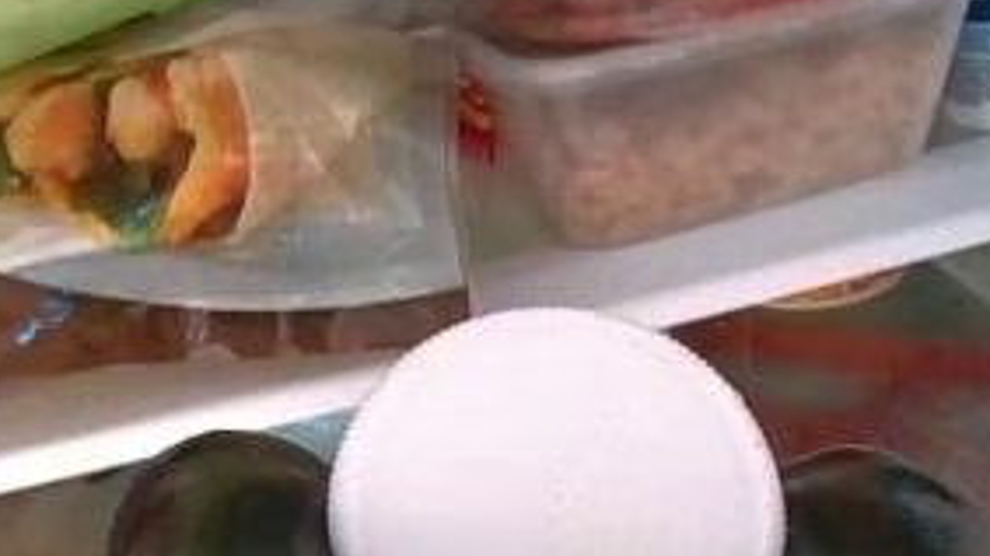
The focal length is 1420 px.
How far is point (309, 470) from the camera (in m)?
0.093
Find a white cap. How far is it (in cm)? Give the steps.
Pixel: (554, 487)
Endpoints: (334, 549), (781, 549)
Apparent span = 781 - 334 = 447 px
Physical span ≈ 2.8 cm
Depth = focal length · physical span / apparent span = 1420 · 2.8 / 447 = 8.9 cm
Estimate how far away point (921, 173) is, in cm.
34.2
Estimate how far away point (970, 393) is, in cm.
56.5
